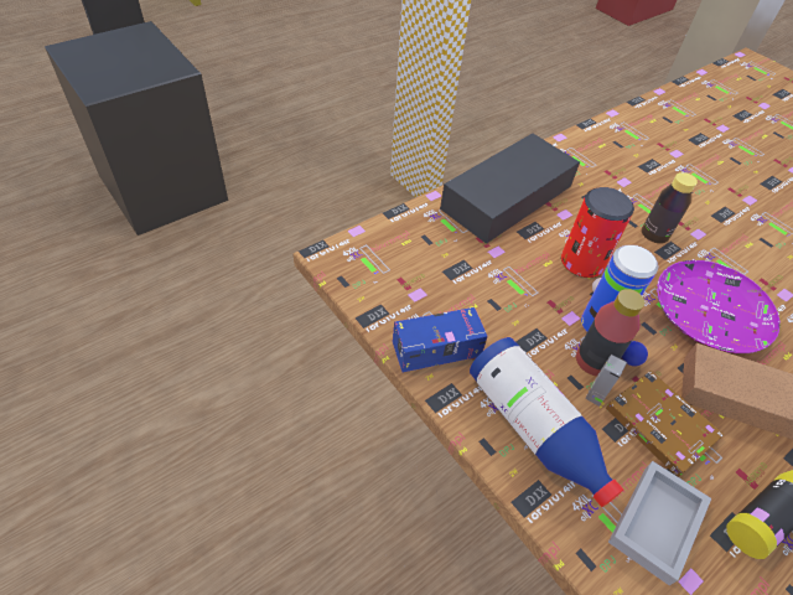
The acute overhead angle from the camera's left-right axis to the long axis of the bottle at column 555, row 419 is 58°.
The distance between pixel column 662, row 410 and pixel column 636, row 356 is 2.9 in.
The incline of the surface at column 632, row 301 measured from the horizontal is 1°.
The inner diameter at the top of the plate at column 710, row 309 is 6.4 in.
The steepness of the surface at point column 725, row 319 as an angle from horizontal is 0°.
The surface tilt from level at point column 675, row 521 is 0°.
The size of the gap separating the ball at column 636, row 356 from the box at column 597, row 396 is 2.0 in.
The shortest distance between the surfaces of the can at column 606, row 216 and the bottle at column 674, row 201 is 3.8 in.
